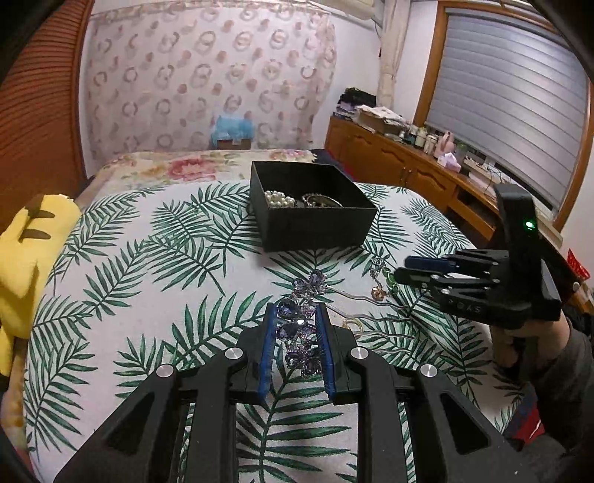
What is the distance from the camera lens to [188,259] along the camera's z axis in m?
0.217

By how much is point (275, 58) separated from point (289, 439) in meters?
2.303

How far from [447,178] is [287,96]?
1558 millimetres

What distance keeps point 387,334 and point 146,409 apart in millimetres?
197

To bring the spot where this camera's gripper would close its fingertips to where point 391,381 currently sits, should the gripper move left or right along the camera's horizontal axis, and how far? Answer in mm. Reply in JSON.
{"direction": "right", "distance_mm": 32}

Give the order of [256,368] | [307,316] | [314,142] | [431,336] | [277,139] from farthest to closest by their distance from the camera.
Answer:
1. [314,142]
2. [277,139]
3. [431,336]
4. [307,316]
5. [256,368]

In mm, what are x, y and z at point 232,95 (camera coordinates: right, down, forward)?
(-569, -1390, 1615)

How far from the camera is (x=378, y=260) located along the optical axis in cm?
27.1

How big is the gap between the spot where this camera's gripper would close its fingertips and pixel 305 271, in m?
0.106

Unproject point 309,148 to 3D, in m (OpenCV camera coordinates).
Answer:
(0.127, -1.061, 2.160)

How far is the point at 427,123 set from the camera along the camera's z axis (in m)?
1.544

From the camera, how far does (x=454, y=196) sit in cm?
110.0

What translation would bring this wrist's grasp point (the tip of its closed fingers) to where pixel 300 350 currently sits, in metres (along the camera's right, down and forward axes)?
(0.002, 0.017, -0.017)

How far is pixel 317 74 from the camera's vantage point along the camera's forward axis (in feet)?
5.487

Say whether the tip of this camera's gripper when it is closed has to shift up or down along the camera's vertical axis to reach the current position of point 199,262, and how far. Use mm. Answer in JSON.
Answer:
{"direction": "up", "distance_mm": 25}

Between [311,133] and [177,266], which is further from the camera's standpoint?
[311,133]

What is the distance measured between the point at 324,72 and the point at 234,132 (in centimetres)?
106.1

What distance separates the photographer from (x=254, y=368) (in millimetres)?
75

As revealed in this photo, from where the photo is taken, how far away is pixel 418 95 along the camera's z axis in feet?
4.823

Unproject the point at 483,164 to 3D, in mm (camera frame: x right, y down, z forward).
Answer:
(1403, -661, 1187)

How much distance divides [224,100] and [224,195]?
74.22 inches

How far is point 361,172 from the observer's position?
1826mm

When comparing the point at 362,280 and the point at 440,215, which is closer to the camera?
the point at 362,280

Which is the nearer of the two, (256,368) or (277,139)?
(256,368)

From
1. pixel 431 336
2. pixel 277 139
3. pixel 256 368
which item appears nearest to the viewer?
pixel 256 368

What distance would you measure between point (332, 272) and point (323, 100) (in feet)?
7.424

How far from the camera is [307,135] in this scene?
207.6 centimetres
